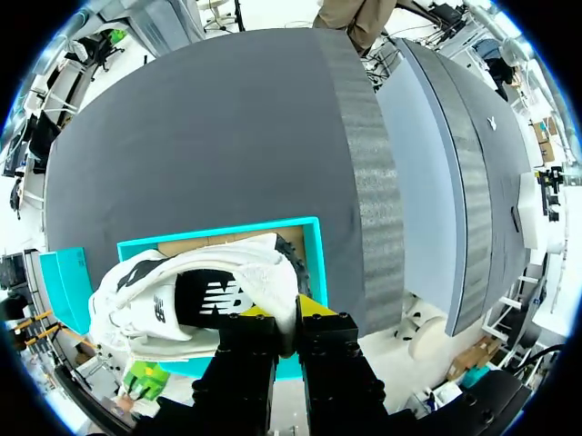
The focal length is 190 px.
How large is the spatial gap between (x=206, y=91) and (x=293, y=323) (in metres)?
0.547

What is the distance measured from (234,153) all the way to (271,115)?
126mm

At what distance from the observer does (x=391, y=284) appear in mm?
422

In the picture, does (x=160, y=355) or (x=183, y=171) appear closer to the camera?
(x=160, y=355)

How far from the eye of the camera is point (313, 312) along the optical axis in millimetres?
92

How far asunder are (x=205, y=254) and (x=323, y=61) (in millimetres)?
582

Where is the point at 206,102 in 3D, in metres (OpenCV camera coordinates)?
(-0.212, -0.310, 0.389)

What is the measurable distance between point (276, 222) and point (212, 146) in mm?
271

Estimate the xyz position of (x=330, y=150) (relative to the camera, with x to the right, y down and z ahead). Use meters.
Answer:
(0.092, -0.163, 0.405)

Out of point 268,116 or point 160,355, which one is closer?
point 160,355

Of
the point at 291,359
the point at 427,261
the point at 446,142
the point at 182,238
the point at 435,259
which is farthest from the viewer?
the point at 427,261

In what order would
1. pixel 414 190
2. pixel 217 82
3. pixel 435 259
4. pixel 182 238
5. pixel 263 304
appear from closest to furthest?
pixel 263 304
pixel 182 238
pixel 217 82
pixel 435 259
pixel 414 190

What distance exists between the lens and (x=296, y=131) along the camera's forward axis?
401 millimetres

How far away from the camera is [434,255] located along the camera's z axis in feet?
2.027

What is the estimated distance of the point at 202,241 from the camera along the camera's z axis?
38.9 centimetres

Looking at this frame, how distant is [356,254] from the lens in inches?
16.26

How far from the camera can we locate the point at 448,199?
1.677ft

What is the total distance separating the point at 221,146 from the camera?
1.294ft

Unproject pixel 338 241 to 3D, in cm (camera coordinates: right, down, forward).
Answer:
(10.8, 4.0, 41.0)

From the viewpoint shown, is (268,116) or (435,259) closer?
(268,116)

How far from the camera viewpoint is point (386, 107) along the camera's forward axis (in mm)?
758

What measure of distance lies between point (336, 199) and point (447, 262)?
1.798ft

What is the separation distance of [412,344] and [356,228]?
0.997 m
